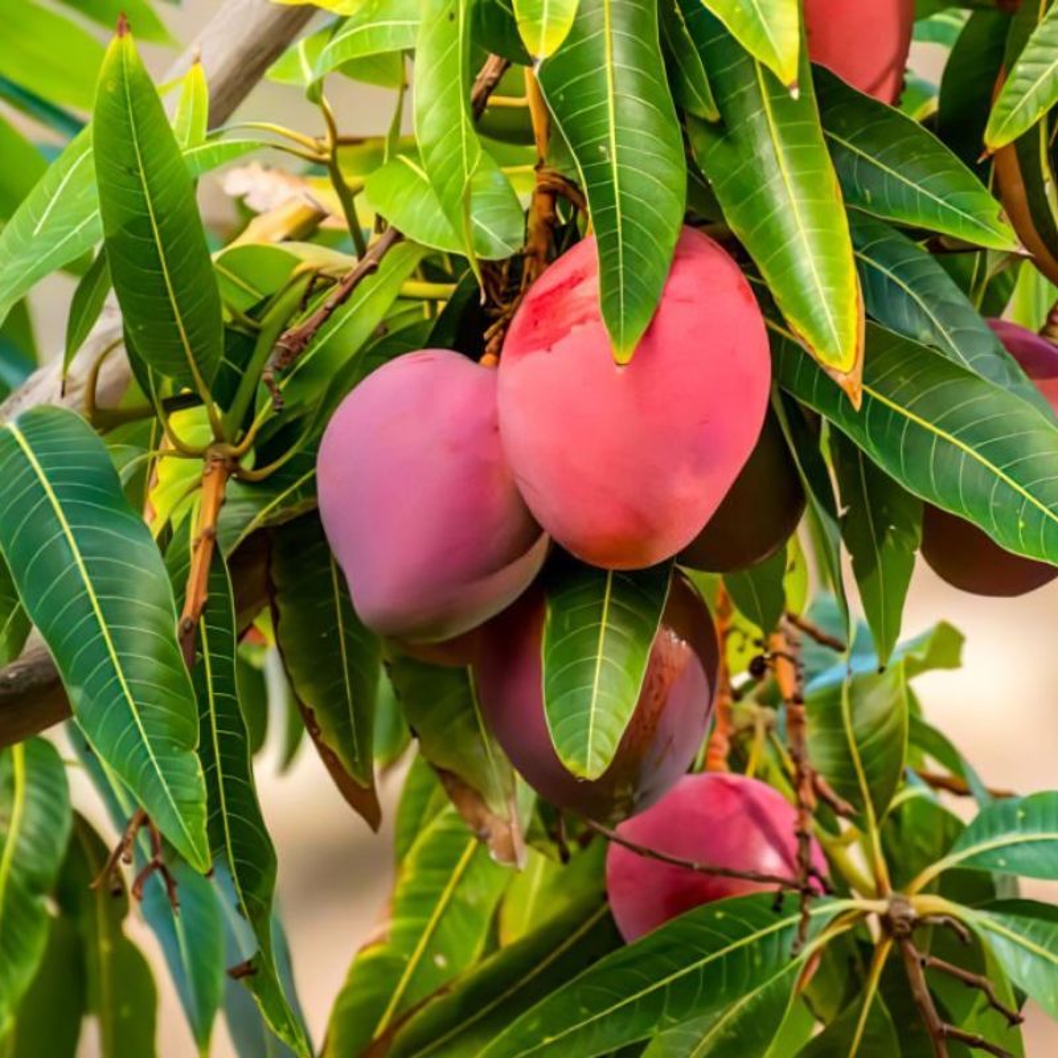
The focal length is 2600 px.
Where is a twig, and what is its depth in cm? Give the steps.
Pixel: (693, 864)
Edges: (585, 821), (799, 890)
Size in the image = √((799 - 585)² + (890 - 821)²) = 225 px
Real size ≈ 8.9 cm
Depth = focal length × real size / size in the image = 2600 × 8.9 / 225 = 102.8 cm
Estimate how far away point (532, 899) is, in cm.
125.7
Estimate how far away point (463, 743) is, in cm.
102.5
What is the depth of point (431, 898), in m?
1.242
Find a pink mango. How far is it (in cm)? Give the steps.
Pixel: (638, 410)
Edges: (574, 553), (701, 236)
Size in the image = √((701 - 574)² + (553 - 236)²) = 341 px
Real size ≈ 10.5 cm
Depth = focal length × real size / size in the image = 2600 × 10.5 / 341 = 80.1 cm
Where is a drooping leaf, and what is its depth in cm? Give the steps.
Pixel: (780, 193)
Edges: (693, 0), (854, 389)
Size in the image = √((854 - 693)² + (389 - 0)²) = 421 px
Real size ≈ 13.4 cm
Depth = focal length × real size / size in the image = 2600 × 13.4 / 421 = 82.8 cm
